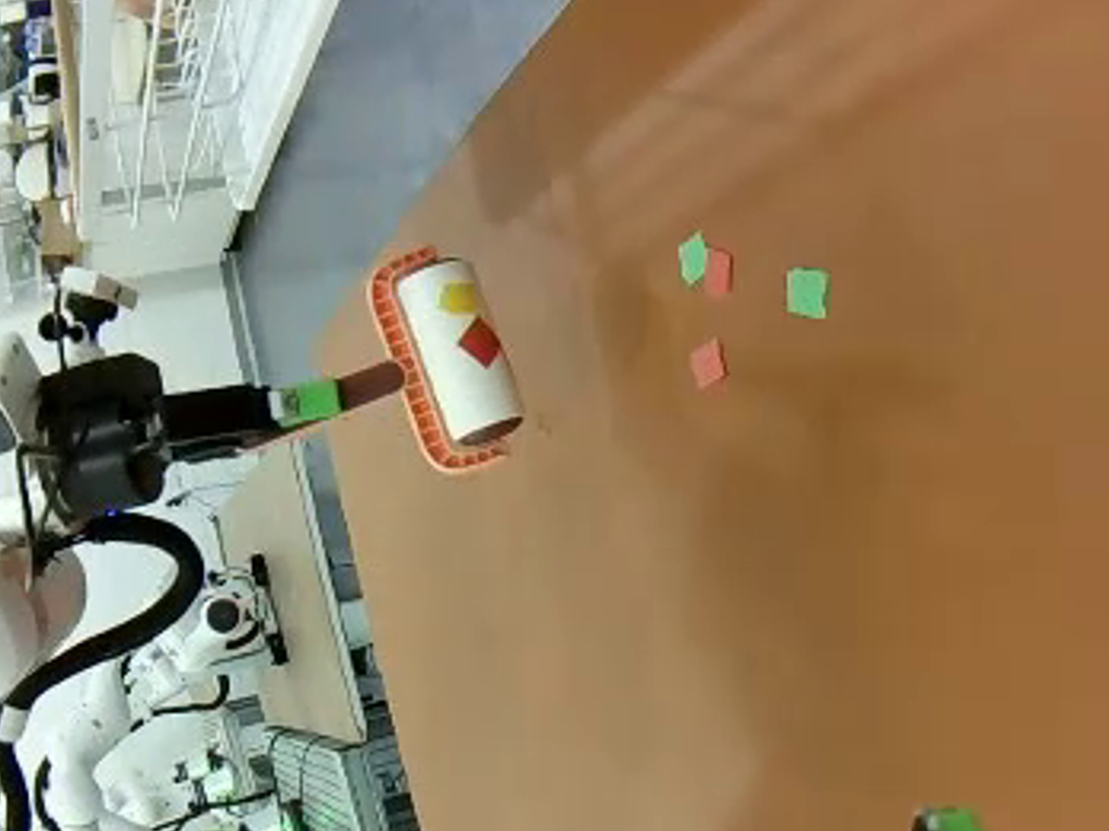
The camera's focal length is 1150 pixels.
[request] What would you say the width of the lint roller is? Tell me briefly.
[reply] Probably around 2.4 inches.
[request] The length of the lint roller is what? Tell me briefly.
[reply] Somewhere around 5.3 inches.
